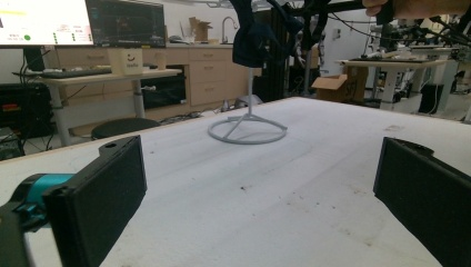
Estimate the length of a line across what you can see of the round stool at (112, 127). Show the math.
Physical size ≈ 28.3 cm
Opposite edges: (91, 132), (151, 120)
Size in pixels = √((151 - 91)² + (132 - 120)²) = 61 px
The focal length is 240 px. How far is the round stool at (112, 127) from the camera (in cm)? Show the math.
Distance = focal length · physical size / size in pixels = 240 · 28.3 / 61 = 111.3 cm
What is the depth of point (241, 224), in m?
0.197
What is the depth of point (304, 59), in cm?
349.8
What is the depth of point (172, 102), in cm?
285.2
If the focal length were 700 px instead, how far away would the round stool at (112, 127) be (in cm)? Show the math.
Distance = focal length · physical size / size in pixels = 700 · 28.3 / 61 = 324.8 cm
